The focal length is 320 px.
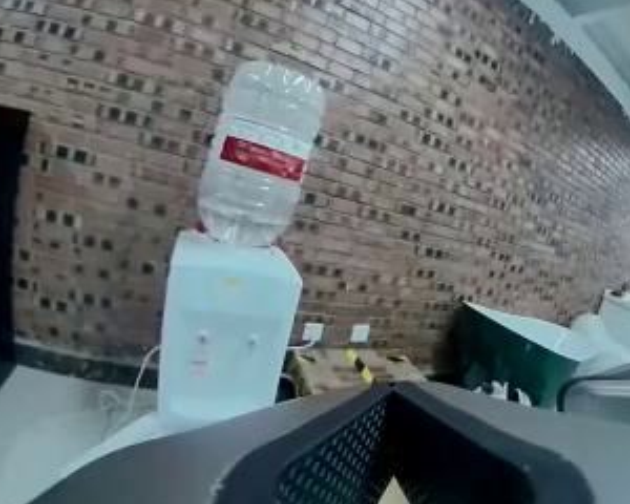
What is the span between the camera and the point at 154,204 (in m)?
1.138

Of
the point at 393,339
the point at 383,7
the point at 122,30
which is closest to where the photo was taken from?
the point at 122,30

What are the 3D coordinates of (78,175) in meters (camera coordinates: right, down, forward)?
(-0.867, -0.251, 1.032)

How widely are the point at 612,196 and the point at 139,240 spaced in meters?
3.259

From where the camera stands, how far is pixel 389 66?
1183 millimetres

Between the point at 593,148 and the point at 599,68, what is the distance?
0.631 m

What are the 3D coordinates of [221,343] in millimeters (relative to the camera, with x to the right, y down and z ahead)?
(-216, 210, 729)

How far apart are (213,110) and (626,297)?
3.692 m

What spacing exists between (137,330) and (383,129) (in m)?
1.328

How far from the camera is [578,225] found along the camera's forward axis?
6.128 ft

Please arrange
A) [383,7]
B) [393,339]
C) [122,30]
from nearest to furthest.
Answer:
[122,30]
[383,7]
[393,339]

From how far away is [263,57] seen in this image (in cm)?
106.3

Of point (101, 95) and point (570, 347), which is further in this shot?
point (570, 347)

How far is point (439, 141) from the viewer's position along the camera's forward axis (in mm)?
1356

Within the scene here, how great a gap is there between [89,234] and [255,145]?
863mm

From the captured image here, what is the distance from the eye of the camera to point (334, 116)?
1.202m

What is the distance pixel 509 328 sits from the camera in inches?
48.51

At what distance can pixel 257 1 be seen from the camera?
982 millimetres

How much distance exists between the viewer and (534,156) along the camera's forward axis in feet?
5.084

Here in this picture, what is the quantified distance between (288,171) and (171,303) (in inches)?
15.05

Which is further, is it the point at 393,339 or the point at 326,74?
the point at 393,339

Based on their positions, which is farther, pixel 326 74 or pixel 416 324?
pixel 416 324

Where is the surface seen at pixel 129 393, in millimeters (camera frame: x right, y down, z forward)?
(-793, 604, 1253)
